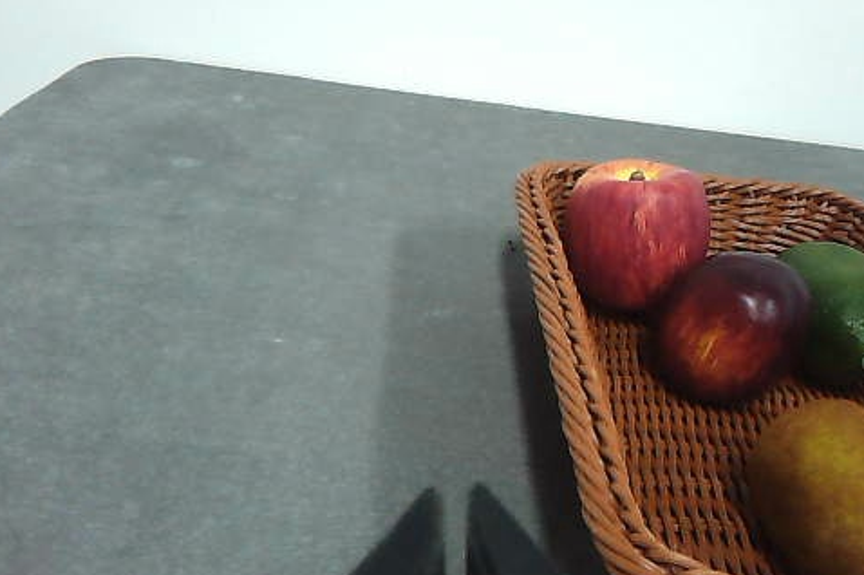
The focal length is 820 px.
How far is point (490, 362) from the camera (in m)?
0.38
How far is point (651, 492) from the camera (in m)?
0.30
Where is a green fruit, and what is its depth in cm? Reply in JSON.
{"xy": [859, 326], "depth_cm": 34.4}
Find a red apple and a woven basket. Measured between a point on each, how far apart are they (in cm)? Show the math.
Red apple: at (637, 221), depth ≈ 36.8 cm
Woven basket: at (657, 458), depth ≈ 31.6 cm
Difference in the image plane ≈ 9.7 cm
Depth difference = 36.8 − 31.6 = 5.2 cm
Straight-line distance = √(difference in the image plane² + depth difference²) = √(9.7² + 5.2²) = 11.0 cm
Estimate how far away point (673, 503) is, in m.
0.29
